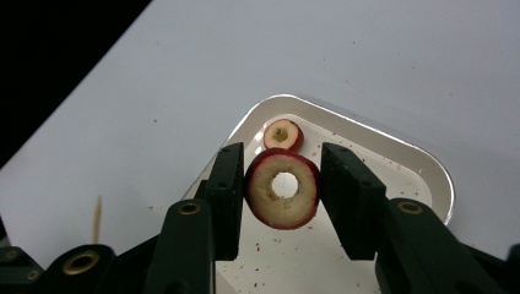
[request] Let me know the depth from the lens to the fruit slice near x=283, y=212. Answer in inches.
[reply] 3.1
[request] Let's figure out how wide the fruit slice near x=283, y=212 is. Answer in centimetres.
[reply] 2.1
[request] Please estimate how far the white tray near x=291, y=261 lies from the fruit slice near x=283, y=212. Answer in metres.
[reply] 0.106
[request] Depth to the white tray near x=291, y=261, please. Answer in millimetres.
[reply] 170
